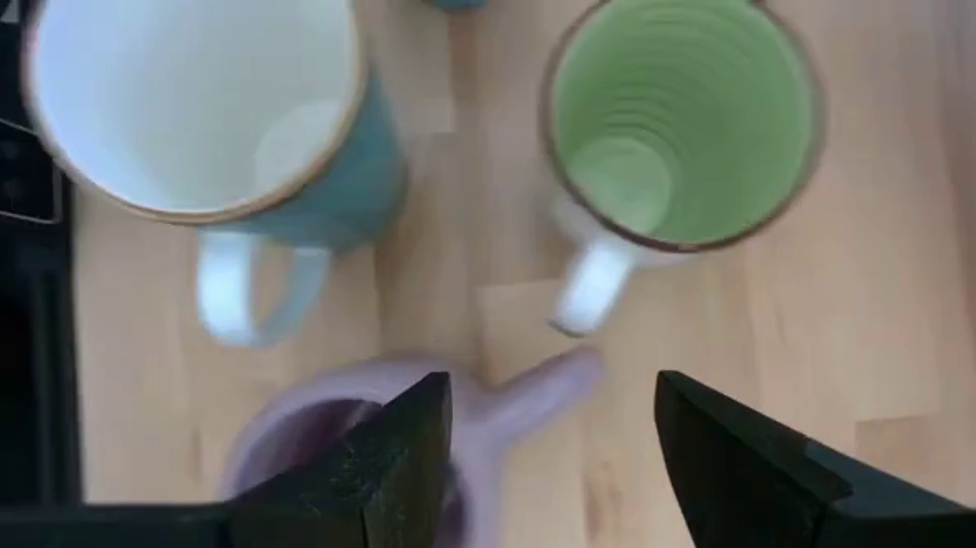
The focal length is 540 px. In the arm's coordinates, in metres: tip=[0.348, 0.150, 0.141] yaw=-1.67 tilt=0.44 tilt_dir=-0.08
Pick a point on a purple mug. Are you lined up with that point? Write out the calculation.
Purple mug: at (476, 431)
Going straight down, the gripper lands at: (544, 373)
Gap right in the picture ≈ -0.021 m
Gap up in the picture ≈ -0.016 m
Picture right, in the arm's axes = (cos(yaw), sin(yaw)) = (cos(-1.67), sin(-1.67)) = (-0.099, -0.995)
Picture up, in the arm's axes = (-sin(yaw), cos(yaw)) = (0.995, -0.099)
Move = gap right × picture right + gap up × picture up = -0.021 × (-0.099, -0.995) + (-0.016) × (0.995, -0.099) = (-0.014, 0.022) m
Target = tip + move = (0.348, 0.150) + (-0.014, 0.022) = (0.334, 0.172) m
Length of the move = √((-0.014)² + 0.022²) = 0.026 m
Lined up (within 0.02 m)? 0.026 ≥ 0.02, so no
